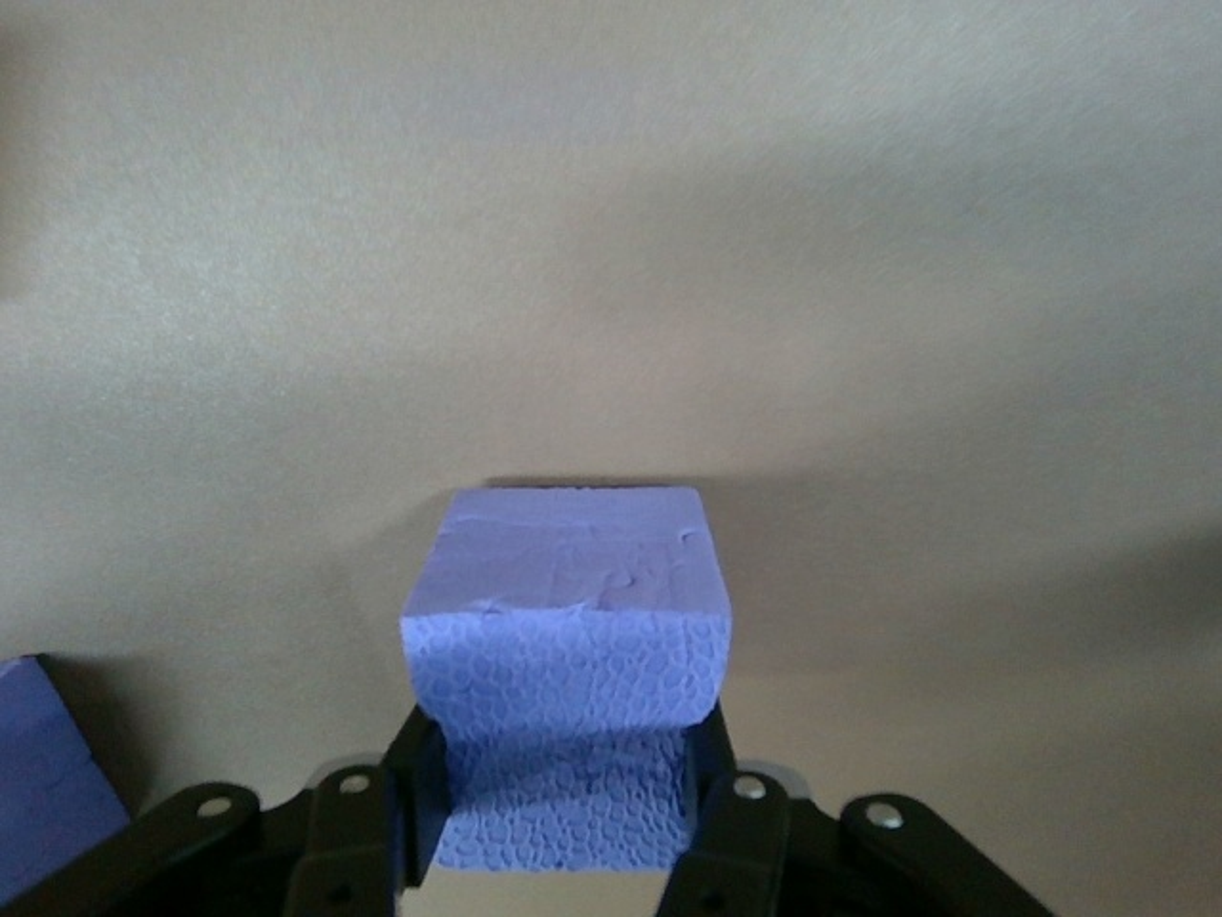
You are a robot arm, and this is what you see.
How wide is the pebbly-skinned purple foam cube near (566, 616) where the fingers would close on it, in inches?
It measures about 2.2 in.
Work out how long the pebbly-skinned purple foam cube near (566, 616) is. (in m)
Around 0.081 m long.
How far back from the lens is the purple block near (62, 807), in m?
About 0.202 m.
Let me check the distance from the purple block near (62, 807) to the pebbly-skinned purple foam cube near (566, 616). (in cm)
Straight line: 17.5 cm.
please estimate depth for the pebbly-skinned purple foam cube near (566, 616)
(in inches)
Around 5.1 in.
